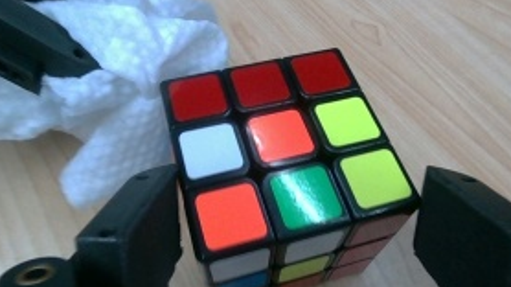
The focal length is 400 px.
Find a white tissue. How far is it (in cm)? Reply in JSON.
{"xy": [144, 26], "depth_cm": 10.6}
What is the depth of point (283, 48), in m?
0.201
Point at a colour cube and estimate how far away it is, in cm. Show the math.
Pixel: (300, 197)
Edge pixels: (185, 200), (387, 139)
Size in the image = sqrt((387 - 185)**2 + (200 - 139)**2) = 211 px
Actual size ~ 4.7 cm
Depth = focal length * actual size / size in the image = 400 * 4.7 / 211 = 8.9 cm
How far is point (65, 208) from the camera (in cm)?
15.6
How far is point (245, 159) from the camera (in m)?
0.086
